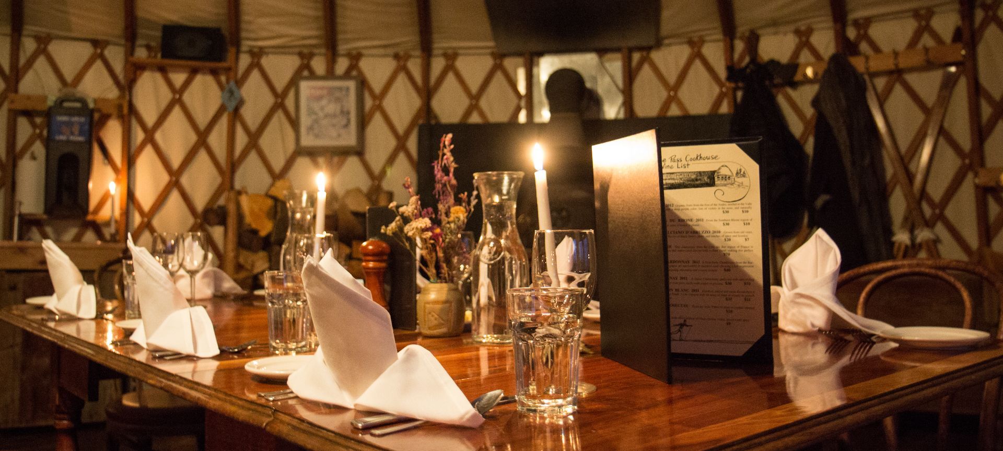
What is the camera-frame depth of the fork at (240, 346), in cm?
97.5
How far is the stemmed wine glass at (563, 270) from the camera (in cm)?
79.7
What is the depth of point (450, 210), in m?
1.156
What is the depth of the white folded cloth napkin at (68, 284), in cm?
149.9
